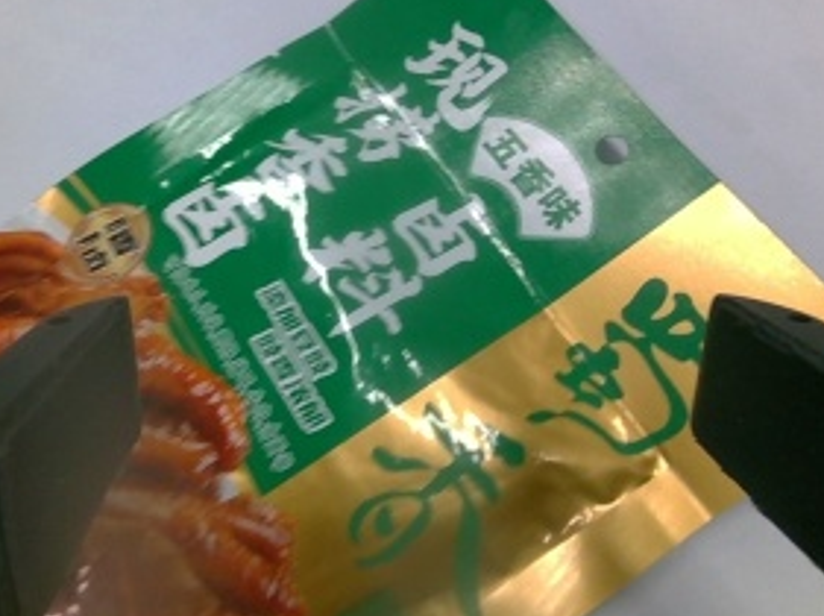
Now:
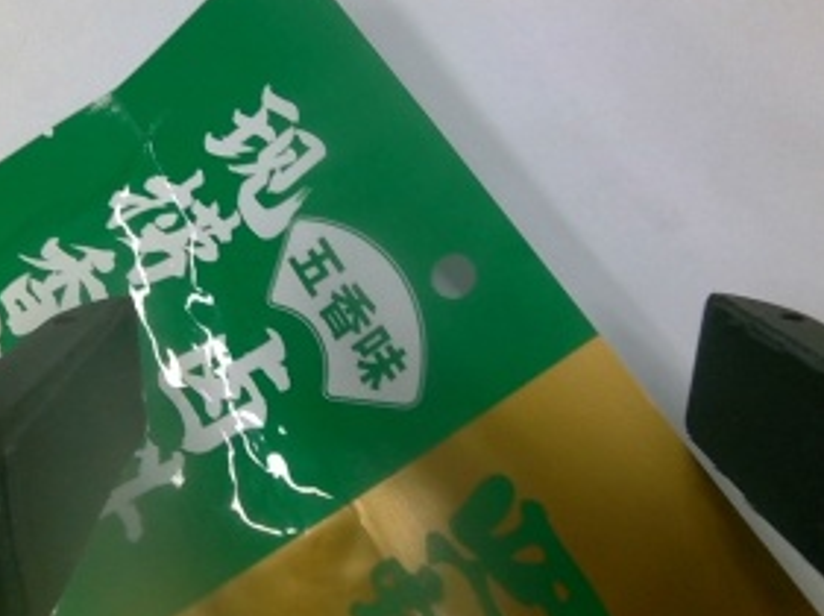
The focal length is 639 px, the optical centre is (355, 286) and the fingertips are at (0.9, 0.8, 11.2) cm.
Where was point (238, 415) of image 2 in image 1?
[455, 251]
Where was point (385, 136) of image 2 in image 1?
[553, 58]
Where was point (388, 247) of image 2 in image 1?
[561, 133]
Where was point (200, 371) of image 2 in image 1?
[422, 222]
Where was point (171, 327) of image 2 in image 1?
[396, 192]
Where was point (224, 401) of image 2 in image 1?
[444, 242]
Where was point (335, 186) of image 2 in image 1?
[517, 92]
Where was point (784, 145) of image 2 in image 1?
[815, 79]
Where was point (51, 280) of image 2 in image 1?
[297, 158]
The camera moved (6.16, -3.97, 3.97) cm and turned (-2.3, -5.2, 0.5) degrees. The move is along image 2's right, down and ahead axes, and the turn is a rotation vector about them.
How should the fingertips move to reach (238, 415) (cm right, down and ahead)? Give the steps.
Match in image 1: (455, 251)
Lens distortion: small
Corrected for the turn = (455, 251) rotated by (2.3, 5.2, -0.5) degrees = (515, 223)
Shift in x = 515 - 238 = 277 px
Pixels from centre = 515 - 355 = 160 px
Depth = (focal length × move right - pixels from centre × move ahead) / shift = (639 × 6.16 - 160 × 3.97) / 277 = (3936.24 - 635.2) / 277 = 3301.04 / 277 = 11.9 cm
Right of the camera = (x - centre x) × depth / focal length = (238 - 355) × 11.9 / 639 = -2.2 cm
Down from the camera = (y - centre y) × depth / focal length = (415 - 286) × 11.9 / 639 = 2.4 cm
From the fingertips = (right, down, depth) - fingertips = (-2.2, 2.4, 11.9) - (0.9, 0.8, 11.2) = (-3.1, 1.6, 0.7) cm
Is that point where the fingertips would close? maybe
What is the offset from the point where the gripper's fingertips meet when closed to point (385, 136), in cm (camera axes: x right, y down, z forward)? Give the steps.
Match in image 1: (553, 58)
Lens distortion: small
Corrected for the turn = (553, 58) rotated by (2.3, 5.2, -0.5) degrees = (620, 18)
Shift in x = 620 - 385 = 235 px
Pixels from centre = 620 - 355 = 265 px
Depth = (focal length × move right - pixels from centre × move ahead) / shift = (639 × 6.16 - 265 × 3.97) / 235 = (3936.24 - 1052.05) / 235 = 2884.19 / 235 = 12.3 cm
Right of the camera = (x - centre x) × depth / focal length = (385 - 355) × 12.3 / 639 = 0.6 cm
Down from the camera = (y - centre y) × depth / focal length = (136 - 286) × 12.3 / 639 = -2.9 cm
From the fingertips = (right, down, depth) - fingertips = (0.6, -2.9, 12.3) - (0.9, 0.8, 11.2) = (-0.3, -3.7, 1.1) cm
Is that point where the fingertips would close? no
